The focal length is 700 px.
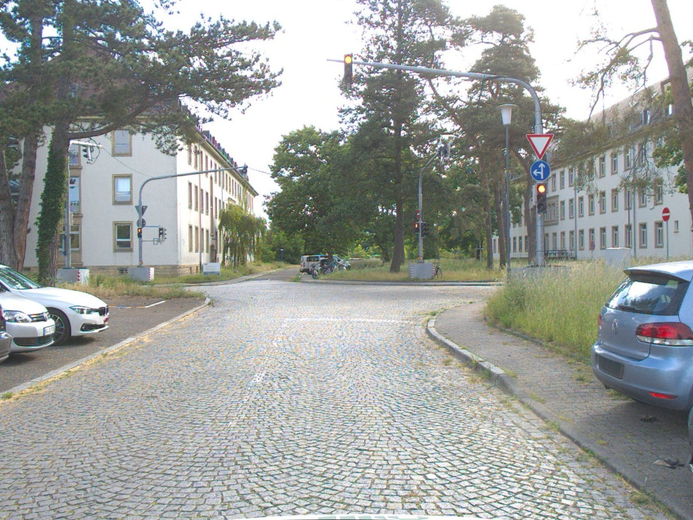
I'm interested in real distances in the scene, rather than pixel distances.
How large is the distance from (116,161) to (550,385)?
164 feet

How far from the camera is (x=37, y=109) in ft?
69.1

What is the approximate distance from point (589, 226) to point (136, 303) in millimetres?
61928

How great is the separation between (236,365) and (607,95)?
21.5 metres

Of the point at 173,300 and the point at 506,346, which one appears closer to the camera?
the point at 506,346

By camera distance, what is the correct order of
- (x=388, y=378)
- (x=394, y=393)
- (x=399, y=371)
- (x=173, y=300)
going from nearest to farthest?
(x=394, y=393), (x=388, y=378), (x=399, y=371), (x=173, y=300)

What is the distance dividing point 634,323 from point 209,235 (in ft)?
211

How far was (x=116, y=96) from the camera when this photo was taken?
957 inches

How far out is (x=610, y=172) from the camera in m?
70.2

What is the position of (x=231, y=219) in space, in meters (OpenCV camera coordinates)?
(-11.94, -3.99, 72.08)

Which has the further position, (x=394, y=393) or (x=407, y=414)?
(x=394, y=393)

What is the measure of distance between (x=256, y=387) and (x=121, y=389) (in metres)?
1.66

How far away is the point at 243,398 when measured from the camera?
771 centimetres

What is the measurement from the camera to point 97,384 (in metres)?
8.78

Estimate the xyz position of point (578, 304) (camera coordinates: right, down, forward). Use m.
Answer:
(3.83, 0.71, 11.62)

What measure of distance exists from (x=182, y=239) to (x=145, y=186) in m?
4.84

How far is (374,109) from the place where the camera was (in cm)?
4927

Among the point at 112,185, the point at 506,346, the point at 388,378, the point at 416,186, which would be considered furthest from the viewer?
the point at 112,185

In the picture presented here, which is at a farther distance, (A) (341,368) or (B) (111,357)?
(B) (111,357)

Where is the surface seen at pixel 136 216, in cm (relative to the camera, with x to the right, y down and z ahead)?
(-1613, -316, 5346)

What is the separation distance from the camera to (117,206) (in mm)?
53400

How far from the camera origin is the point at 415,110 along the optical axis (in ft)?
145

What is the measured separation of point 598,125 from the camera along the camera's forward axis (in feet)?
80.3
